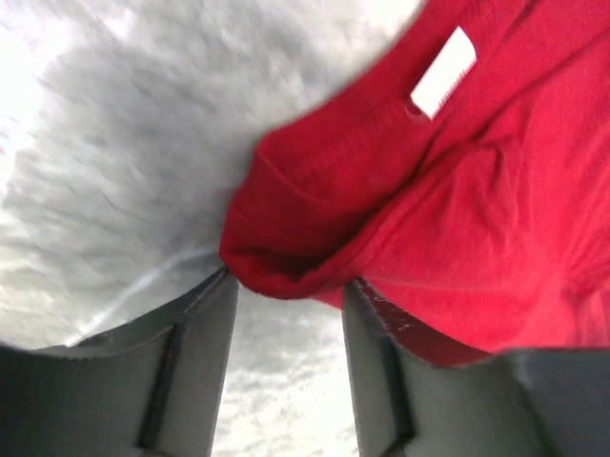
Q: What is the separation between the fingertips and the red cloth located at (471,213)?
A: Roughly 0.082 m.
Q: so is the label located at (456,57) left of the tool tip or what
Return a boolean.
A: False
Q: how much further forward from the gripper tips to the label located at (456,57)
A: Roughly 0.050 m.
